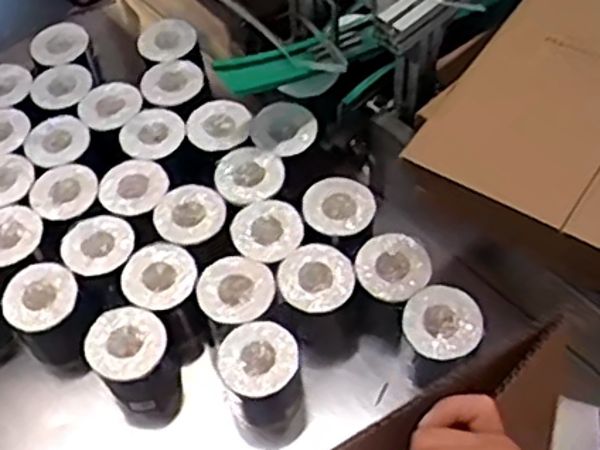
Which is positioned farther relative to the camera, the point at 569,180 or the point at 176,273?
the point at 569,180

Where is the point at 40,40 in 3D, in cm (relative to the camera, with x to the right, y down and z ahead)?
(-40.5, -28.8, 122.7)

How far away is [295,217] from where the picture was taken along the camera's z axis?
1.042m

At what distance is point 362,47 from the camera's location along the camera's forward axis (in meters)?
1.131

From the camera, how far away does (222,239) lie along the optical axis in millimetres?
1007

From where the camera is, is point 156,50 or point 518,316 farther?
point 156,50

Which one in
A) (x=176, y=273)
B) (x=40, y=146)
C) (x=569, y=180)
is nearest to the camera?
(x=176, y=273)

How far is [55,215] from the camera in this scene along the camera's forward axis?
3.424 feet

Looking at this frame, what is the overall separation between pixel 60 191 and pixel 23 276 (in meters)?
0.131

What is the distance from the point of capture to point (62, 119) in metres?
1.152

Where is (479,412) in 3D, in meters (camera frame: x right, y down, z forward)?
(0.098, 0.102, 0.436)

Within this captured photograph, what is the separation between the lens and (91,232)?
1.022 metres

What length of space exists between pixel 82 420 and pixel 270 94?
0.519m

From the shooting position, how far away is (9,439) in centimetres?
102.0

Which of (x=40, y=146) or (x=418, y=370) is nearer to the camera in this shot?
(x=418, y=370)

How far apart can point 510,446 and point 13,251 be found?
0.762 m

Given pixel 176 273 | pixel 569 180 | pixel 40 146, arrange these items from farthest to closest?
pixel 569 180
pixel 40 146
pixel 176 273

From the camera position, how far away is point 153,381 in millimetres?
997

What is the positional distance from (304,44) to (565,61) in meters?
0.361

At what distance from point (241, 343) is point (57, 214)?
317mm

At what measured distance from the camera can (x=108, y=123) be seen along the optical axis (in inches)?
45.08

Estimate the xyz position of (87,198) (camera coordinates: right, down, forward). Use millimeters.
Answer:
(-284, -35, 1053)

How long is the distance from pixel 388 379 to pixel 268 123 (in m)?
0.389
